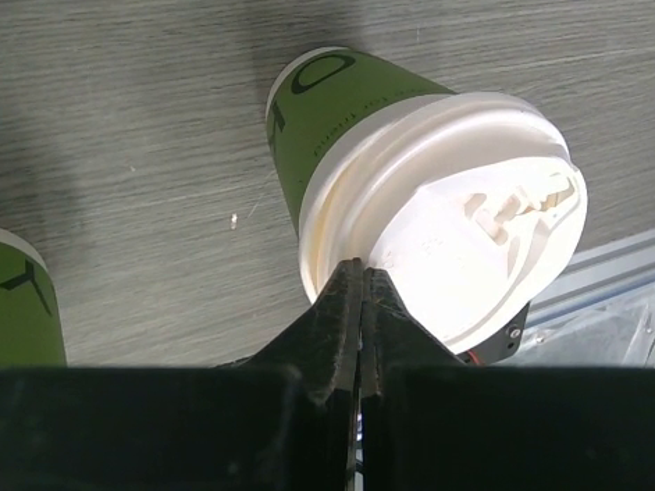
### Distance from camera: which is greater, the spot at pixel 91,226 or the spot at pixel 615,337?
The spot at pixel 615,337

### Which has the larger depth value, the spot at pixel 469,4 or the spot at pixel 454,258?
The spot at pixel 469,4

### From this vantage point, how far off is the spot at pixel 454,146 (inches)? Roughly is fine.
Approximately 6 inches

